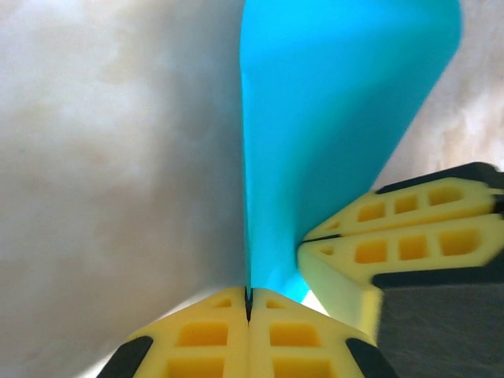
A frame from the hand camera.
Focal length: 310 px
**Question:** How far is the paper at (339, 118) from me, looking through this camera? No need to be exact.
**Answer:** 12cm.

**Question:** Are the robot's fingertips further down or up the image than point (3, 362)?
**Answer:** Up.

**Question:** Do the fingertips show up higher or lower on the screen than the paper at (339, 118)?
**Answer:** Lower.

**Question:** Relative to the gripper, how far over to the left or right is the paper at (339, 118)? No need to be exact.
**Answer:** 3cm to the right.

